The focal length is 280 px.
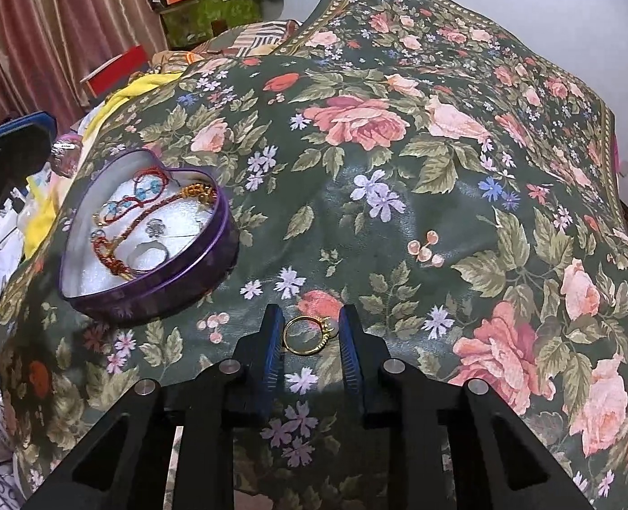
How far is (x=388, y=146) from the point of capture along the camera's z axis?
5.60 inches

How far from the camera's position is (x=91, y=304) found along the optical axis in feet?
0.319

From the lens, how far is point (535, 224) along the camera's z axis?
114 mm

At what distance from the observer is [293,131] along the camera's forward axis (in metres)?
0.156

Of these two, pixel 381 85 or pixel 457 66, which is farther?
pixel 457 66

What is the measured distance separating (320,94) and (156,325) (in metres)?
0.174

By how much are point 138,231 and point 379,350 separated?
0.128 m

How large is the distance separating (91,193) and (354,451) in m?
0.198

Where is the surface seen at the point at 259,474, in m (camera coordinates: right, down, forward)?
(-0.022, 0.094, 0.090)

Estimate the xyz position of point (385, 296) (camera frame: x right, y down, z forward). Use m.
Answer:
(0.032, 0.018, 0.121)

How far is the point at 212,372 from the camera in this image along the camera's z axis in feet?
0.244

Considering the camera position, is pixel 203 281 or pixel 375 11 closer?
pixel 203 281

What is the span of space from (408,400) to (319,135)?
5.46 inches

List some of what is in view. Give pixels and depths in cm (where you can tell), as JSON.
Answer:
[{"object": "heart-shaped tin", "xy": [153, 300], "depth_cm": 11.1}, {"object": "floral bedspread", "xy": [406, 200], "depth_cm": 12.8}, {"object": "gold ring", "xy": [309, 334]}]

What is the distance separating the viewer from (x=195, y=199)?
0.135 m

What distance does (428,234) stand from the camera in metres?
0.123

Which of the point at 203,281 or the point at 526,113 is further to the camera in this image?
the point at 526,113

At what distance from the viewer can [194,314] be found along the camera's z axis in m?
0.125
